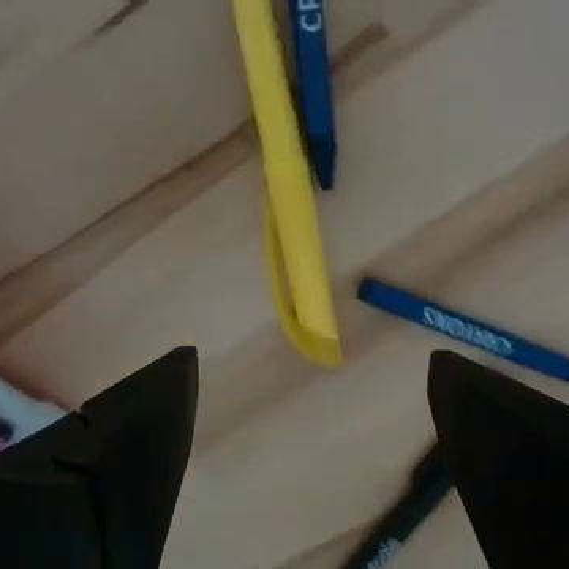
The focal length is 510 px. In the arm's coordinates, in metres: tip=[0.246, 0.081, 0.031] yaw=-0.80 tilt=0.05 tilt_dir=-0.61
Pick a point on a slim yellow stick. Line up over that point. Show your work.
Slim yellow stick: pixel (288, 199)
Spot straight below the gripper: (305, 313)
Offset right in the image ≈ -0.005 m
Offset up in the image ≈ 0.032 m
Image right, in the arm's axes = (cos(yaw), sin(yaw)) = (cos(-0.80), sin(-0.80)) = (0.697, -0.717)
Image up, in the arm's axes = (-sin(yaw), cos(yaw)) = (0.717, 0.697)
Move = offset right × image right + offset up × image up = -0.005 × (0.697, -0.717) + 0.032 × (0.717, 0.697) = (0.019, 0.026) m
New position = tip + move = (0.246, 0.081) + (0.019, 0.026) = (0.265, 0.107) m
Length of the move = √(0.019² + 0.026²) = 0.032 m
Already lined up (within 0.02 m)? 0.032 ≥ 0.02, so no
